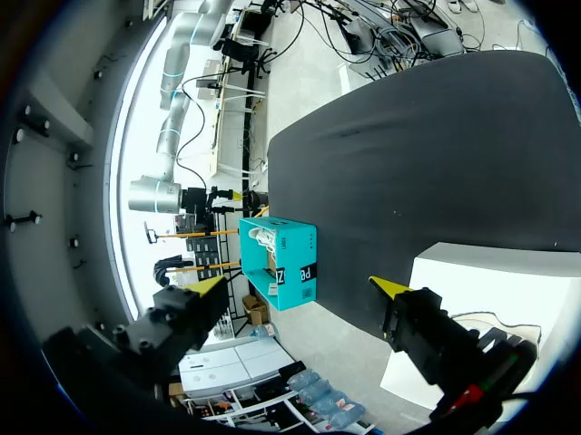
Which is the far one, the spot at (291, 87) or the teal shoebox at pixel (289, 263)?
the spot at (291, 87)

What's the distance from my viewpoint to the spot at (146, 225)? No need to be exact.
191 centimeters

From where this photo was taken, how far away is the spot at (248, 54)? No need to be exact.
232 centimeters

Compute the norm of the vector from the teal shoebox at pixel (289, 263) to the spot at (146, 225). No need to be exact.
234 centimeters

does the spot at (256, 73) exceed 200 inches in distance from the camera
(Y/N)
N

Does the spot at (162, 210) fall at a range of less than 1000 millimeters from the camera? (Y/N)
Y

